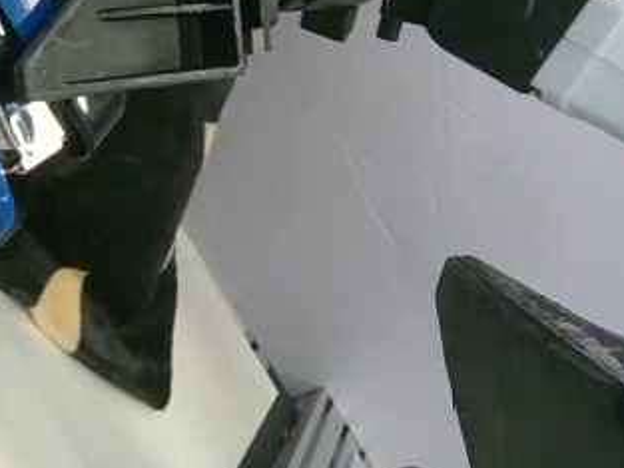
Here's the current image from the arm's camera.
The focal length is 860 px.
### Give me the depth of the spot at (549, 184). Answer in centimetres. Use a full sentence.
In camera coordinates, the spot at (549, 184) has a depth of 76.6 cm.

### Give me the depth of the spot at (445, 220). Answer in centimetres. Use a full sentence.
In camera coordinates, the spot at (445, 220) has a depth of 79.0 cm.

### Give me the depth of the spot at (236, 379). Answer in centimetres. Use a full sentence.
In camera coordinates, the spot at (236, 379) has a depth of 71.2 cm.

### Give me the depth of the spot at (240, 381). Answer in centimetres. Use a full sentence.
In camera coordinates, the spot at (240, 381) has a depth of 71.9 cm.

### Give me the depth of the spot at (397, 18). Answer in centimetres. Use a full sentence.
In camera coordinates, the spot at (397, 18) has a depth of 35.9 cm.

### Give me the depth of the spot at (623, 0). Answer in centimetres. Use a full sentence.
In camera coordinates, the spot at (623, 0) has a depth of 36.0 cm.

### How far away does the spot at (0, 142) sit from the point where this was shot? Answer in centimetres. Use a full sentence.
The spot at (0, 142) is at a depth of 24.7 cm.

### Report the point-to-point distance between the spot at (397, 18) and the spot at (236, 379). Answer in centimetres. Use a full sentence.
As the crow flies, the spot at (397, 18) to the spot at (236, 379) is 42.1 cm.

